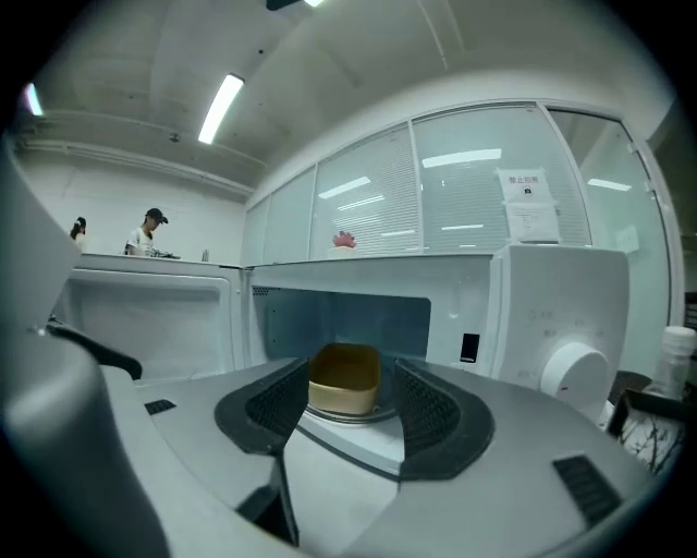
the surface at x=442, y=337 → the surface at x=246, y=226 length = 3.59 m
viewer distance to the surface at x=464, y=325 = 0.10 m
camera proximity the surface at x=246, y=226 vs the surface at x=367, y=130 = the surface at x=367, y=130
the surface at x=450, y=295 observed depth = 0.11 m
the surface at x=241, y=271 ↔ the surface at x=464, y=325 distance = 0.32 m
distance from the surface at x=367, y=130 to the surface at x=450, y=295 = 1.89 m
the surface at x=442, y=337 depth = 0.11 m
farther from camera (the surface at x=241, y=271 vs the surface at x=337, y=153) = the surface at x=337, y=153
